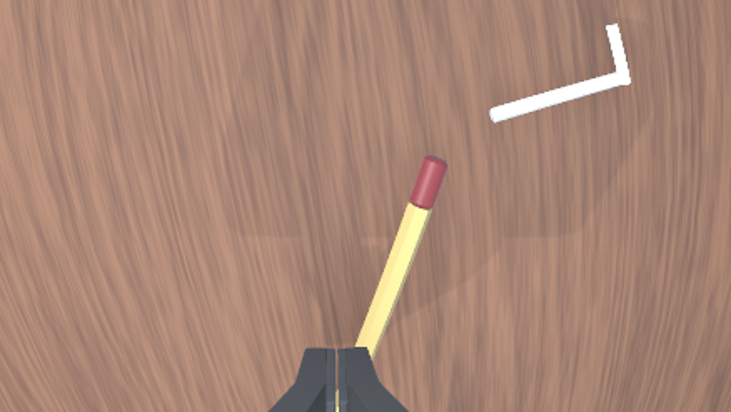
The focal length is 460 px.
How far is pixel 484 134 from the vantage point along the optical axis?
5.27 inches

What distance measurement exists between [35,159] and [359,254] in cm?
11.7

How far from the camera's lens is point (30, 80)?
0.122 meters

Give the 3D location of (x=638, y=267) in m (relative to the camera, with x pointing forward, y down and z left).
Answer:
(0.149, 0.023, -0.102)

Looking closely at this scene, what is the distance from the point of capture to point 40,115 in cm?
12.6

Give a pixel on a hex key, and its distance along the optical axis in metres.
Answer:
[574,89], 0.127 metres

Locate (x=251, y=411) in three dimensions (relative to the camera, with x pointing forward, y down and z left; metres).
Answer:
(0.160, 0.079, 0.043)

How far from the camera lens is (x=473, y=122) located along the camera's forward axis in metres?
0.133

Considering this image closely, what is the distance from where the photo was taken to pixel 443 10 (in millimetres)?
123

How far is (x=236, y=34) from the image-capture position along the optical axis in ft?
0.403

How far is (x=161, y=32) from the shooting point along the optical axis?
121 mm

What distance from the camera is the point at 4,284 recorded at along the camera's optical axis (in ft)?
0.468

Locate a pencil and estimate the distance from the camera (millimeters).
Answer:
(394,272), 138 millimeters
